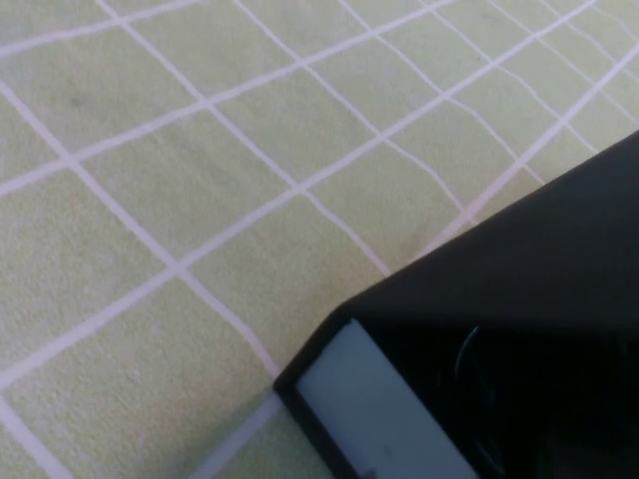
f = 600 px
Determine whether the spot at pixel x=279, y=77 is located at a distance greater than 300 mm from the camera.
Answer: No
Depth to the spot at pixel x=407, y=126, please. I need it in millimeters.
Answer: ~215 mm
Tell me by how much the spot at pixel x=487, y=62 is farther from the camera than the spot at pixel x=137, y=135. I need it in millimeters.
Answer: ~99 mm
